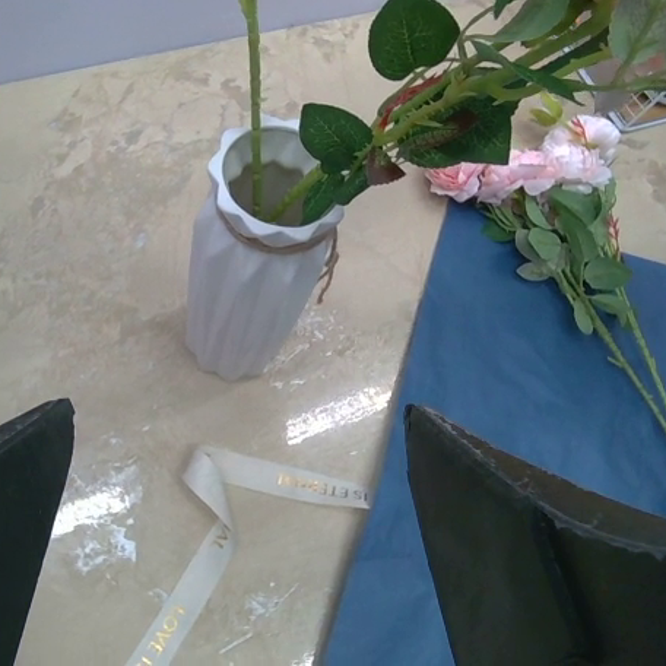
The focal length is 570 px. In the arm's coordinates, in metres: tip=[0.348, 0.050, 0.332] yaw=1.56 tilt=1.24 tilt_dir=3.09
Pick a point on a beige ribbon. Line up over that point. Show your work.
Beige ribbon: at (215, 468)
Where the gripper would land: (207, 506)
Gap right in the image ≈ 0.005 m
Gap up in the image ≈ 0.029 m
Image right, in the arm's axes = (cos(yaw), sin(yaw)) = (cos(1.56), sin(1.56)) = (0.011, 1.000)
Image up, in the arm's axes = (-sin(yaw), cos(yaw)) = (-1.000, 0.011)
Move = gap right * image right + gap up * image up = 0.005 * (0.011, 1.000) + 0.029 * (-1.000, 0.011) = (-0.029, 0.005) m
New position = tip + move = (0.348, 0.050) + (-0.029, 0.005) = (0.319, 0.055) m
Length of the move = sqrt((-0.029)^2 + 0.005^2) = 0.029 m
Lined up already (within 0.02 m)? 0.029 >= 0.02, so no
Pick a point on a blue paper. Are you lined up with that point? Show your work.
Blue paper: at (500, 358)
Where the gripper would land: (207, 506)
Gap right in the image ≈ 0.265 m
Gap up in the image ≈ 0.134 m
Image right, in the arm's axes = (cos(yaw), sin(yaw)) = (cos(1.56), sin(1.56)) = (0.011, 1.000)
Image up, in the arm's axes = (-sin(yaw), cos(yaw)) = (-1.000, 0.011)
Move = gap right * image right + gap up * image up = 0.265 * (0.011, 1.000) + 0.134 * (-1.000, 0.011) = (-0.131, 0.266) m
New position = tip + move = (0.348, 0.050) + (-0.131, 0.266) = (0.217, 0.316) m
Length of the move = sqrt((-0.131)^2 + 0.266^2) = 0.297 m
Lined up (within 0.02 m)? 0.297 >= 0.02, so no
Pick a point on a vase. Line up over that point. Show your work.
Vase: at (256, 270)
Where the gripper would land: (207, 506)
Gap right in the image ≈ 0.017 m
Gap up in the image ≈ 0.103 m
Image right, in the arm's axes = (cos(yaw), sin(yaw)) = (cos(1.56), sin(1.56)) = (0.011, 1.000)
Image up, in the arm's axes = (-sin(yaw), cos(yaw)) = (-1.000, 0.011)
Move = gap right * image right + gap up * image up = 0.017 * (0.011, 1.000) + 0.103 * (-1.000, 0.011) = (-0.103, 0.018) m
New position = tip + move = (0.348, 0.050) + (-0.103, 0.018) = (0.245, 0.068) m
Length of the move = sqrt((-0.103)^2 + 0.018^2) = 0.105 m
Lined up already (within 0.02 m)? 0.105 >= 0.02, so no
